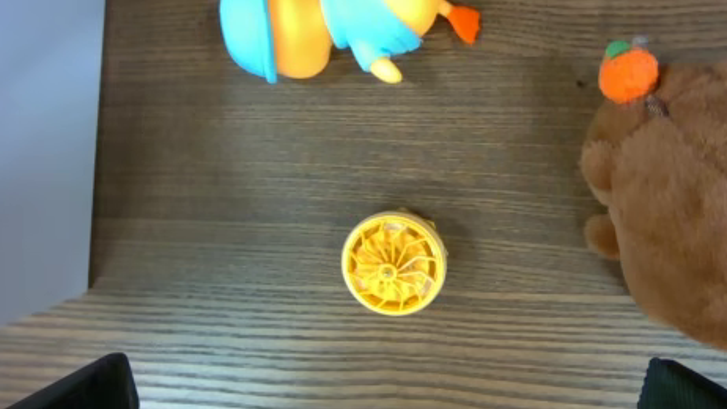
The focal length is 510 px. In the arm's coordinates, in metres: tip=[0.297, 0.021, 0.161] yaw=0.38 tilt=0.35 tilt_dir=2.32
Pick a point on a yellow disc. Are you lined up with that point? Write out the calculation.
Yellow disc: pixel (394, 249)
Spot straight below the gripper: (434, 234)
Gap right in the picture ≈ -0.019 m
Gap up in the picture ≈ -0.008 m
Picture right, in the arm's axes = (cos(yaw), sin(yaw)) = (cos(0.38), sin(0.38)) = (0.929, 0.371)
Picture up, in the arm's axes = (-sin(yaw), cos(yaw)) = (-0.371, 0.929)
Move = gap right * picture right + gap up * picture up = -0.019 * (0.929, 0.371) + (-0.008) * (-0.371, 0.929) = (-0.015, -0.014) m
Goal = tip + move = (0.297, 0.021) + (-0.015, -0.014) = (0.282, 0.007) m
Distance to move = sqrt((-0.015)^2 + (-0.014)^2) = 0.021 m
Lined up (within 0.02 m)? 0.021 >= 0.02, so no
